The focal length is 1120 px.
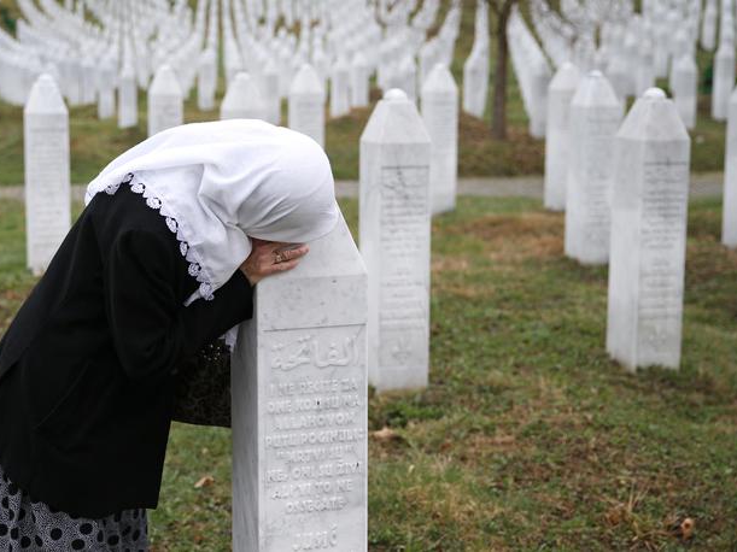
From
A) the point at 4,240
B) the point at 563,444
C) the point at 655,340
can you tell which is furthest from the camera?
the point at 4,240

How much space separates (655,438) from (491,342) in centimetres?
204

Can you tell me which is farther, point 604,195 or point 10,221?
point 10,221

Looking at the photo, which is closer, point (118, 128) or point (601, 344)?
point (601, 344)

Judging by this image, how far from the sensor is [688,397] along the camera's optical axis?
7.03 metres

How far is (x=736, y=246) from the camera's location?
38.3ft

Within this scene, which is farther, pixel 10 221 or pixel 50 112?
pixel 10 221

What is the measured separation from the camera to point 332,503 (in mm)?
3251

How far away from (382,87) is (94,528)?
772 inches

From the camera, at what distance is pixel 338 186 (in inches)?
626

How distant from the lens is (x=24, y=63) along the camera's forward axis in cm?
2308

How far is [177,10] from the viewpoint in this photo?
38161 mm

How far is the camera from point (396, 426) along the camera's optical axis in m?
6.49

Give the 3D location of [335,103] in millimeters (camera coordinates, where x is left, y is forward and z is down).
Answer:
(601, 20667, -3192)

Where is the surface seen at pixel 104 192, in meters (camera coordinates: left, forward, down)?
(0.69, 2.93, -0.22)

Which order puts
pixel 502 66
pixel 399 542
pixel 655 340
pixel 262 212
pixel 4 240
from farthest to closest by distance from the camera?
pixel 502 66
pixel 4 240
pixel 655 340
pixel 399 542
pixel 262 212

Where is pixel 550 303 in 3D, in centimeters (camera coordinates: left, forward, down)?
(-150, 927, 22)

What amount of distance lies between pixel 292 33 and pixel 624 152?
29045mm

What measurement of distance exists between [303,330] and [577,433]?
3.42 metres

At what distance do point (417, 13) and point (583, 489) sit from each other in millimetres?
29702

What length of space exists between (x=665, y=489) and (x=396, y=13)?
84.6 feet

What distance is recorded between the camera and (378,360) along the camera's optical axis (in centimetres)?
709

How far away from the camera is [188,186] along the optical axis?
9.44 ft
